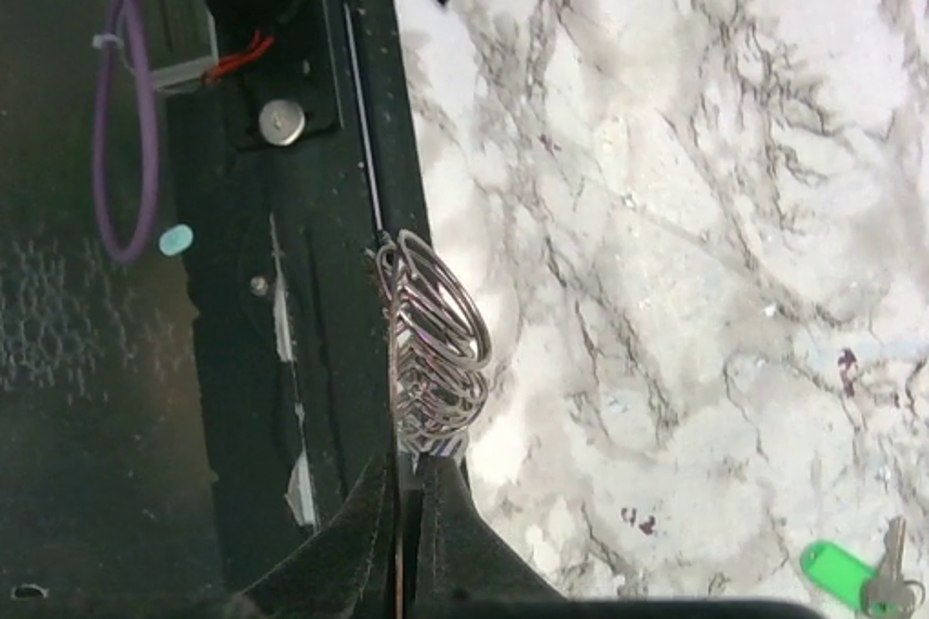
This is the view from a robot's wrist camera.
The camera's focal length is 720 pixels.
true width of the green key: 23 millimetres
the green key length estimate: 34 millimetres
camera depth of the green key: 365 millimetres
